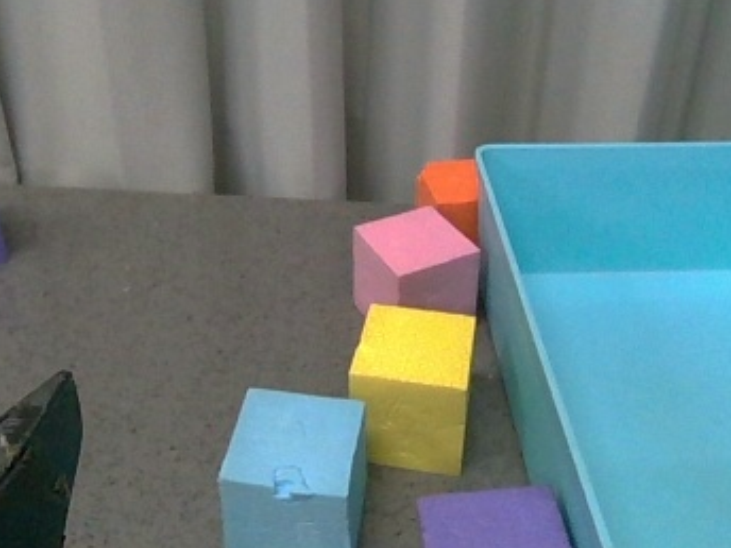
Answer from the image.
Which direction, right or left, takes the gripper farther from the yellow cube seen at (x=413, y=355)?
left
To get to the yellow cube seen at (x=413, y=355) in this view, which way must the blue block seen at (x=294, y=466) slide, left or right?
right
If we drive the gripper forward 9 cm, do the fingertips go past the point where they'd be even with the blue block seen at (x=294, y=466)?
no
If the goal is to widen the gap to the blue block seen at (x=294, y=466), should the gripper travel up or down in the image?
up
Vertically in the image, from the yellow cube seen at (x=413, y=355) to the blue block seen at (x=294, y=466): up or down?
down
